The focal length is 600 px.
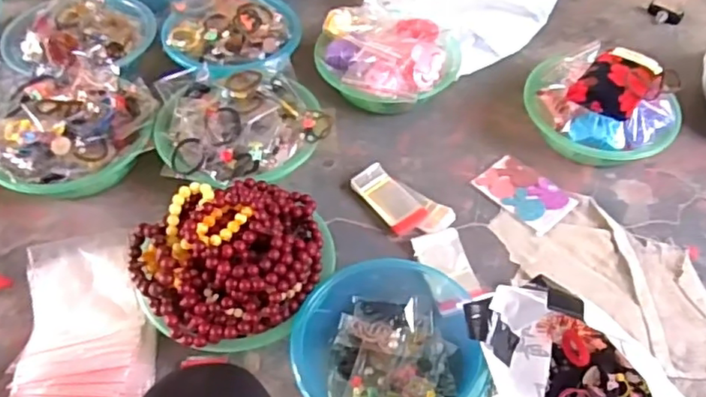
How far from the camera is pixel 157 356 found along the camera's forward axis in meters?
0.744

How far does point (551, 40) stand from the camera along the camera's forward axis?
1157 millimetres

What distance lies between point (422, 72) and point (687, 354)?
558mm

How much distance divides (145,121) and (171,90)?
0.064m

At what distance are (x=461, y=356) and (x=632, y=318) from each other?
243 mm

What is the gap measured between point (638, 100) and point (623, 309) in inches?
12.22

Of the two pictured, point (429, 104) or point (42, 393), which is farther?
point (429, 104)

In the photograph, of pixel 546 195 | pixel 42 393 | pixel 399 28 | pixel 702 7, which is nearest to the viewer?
pixel 42 393

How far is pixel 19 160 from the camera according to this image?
0.840m

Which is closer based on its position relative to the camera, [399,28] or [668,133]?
[668,133]

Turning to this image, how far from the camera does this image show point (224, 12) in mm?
1042

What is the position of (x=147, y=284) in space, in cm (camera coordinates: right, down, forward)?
(-23.9, 10.3, 71.0)

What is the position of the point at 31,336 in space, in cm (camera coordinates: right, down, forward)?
(-38.6, 16.9, 73.5)

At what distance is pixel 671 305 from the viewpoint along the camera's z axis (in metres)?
0.783

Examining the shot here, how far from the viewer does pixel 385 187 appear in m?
0.903

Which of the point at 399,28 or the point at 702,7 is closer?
the point at 399,28

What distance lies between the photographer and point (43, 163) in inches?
33.24

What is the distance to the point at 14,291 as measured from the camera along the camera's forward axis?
2.641 ft

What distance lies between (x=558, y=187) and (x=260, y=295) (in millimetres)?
493

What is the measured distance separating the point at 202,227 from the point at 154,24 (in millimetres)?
534

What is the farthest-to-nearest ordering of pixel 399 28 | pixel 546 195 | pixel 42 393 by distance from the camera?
1. pixel 399 28
2. pixel 546 195
3. pixel 42 393

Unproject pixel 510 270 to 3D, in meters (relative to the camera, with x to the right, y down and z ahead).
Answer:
(0.223, 0.102, 0.826)

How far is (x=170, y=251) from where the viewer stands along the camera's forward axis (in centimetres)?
71.3
